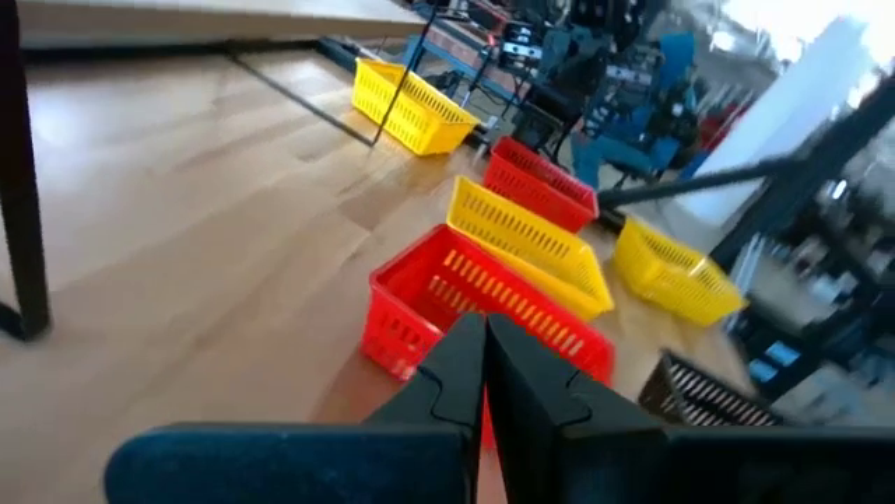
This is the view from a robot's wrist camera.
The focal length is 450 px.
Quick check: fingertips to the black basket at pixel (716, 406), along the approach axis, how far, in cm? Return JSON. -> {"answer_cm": 21.5}
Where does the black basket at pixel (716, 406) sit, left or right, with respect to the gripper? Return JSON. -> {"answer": "right"}
